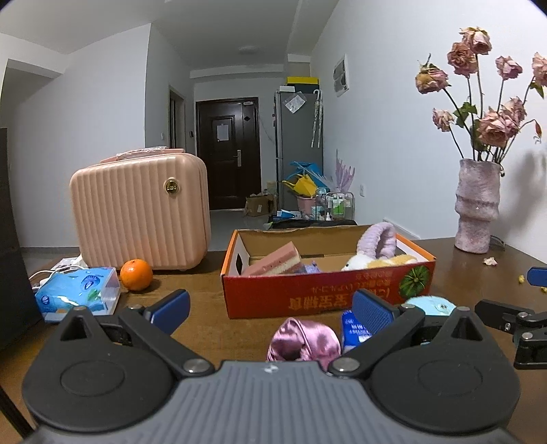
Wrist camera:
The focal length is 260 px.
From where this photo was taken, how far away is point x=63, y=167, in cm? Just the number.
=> 231.2
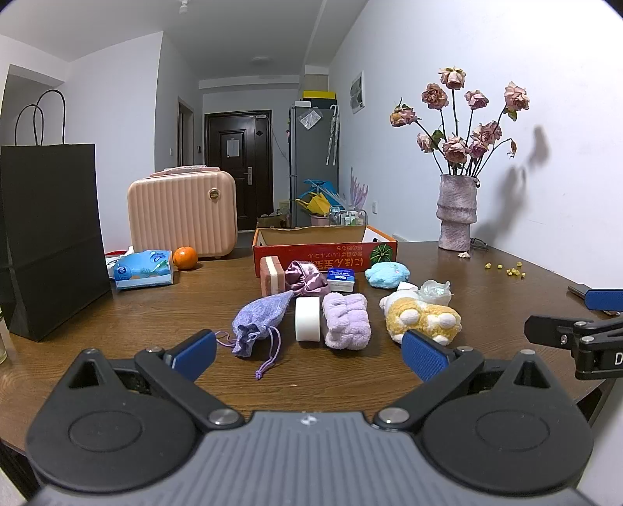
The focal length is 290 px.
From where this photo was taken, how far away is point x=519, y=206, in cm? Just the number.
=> 76.7
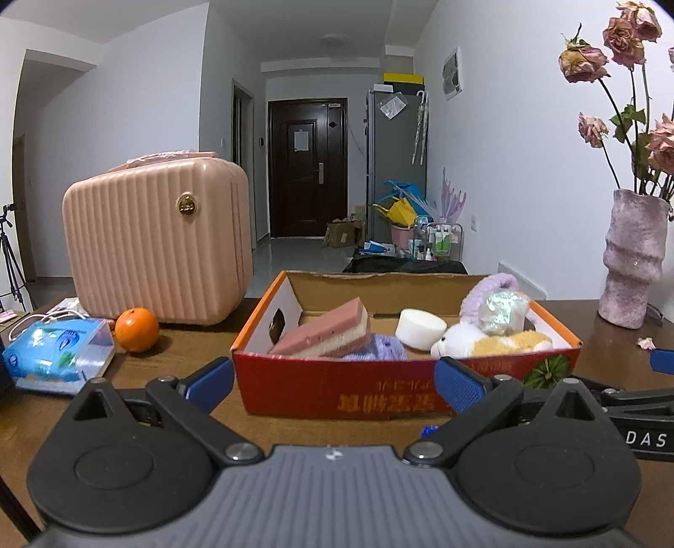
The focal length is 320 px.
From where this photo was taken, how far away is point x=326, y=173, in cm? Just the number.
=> 450.8
